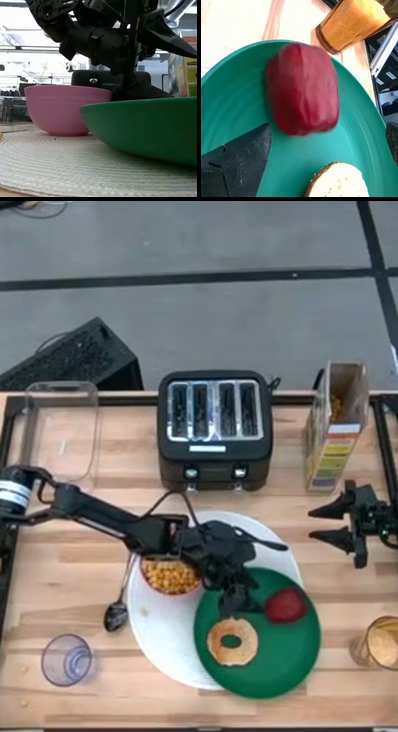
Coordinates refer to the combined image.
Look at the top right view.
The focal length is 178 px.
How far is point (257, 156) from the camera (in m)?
0.086
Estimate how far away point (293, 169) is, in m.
0.171
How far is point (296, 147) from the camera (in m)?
0.183
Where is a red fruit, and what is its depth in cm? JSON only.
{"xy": [303, 90], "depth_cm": 13.3}
